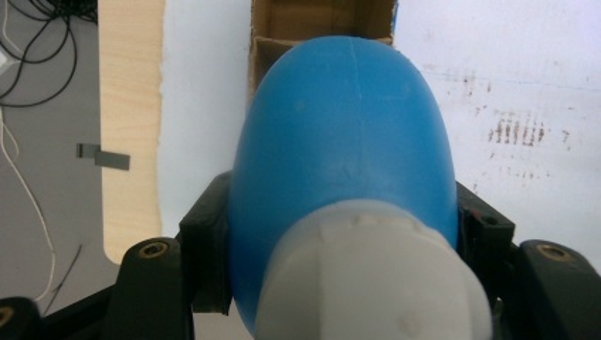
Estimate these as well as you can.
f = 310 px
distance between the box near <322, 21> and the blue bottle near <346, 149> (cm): 33.9
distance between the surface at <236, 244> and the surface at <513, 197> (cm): 45.0
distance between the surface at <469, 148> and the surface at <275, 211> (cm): 39.8
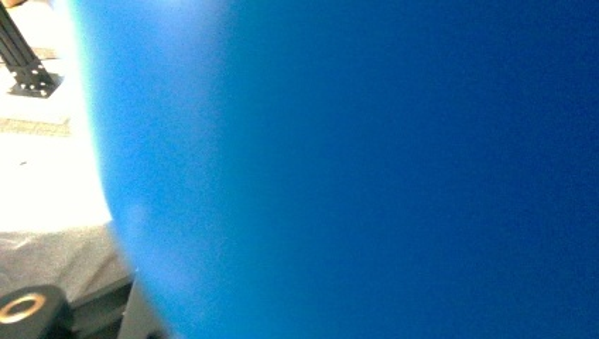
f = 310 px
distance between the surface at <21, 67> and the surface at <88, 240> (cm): 144.1
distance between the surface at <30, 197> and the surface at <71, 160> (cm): 18.8
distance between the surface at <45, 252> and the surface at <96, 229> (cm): 5.8
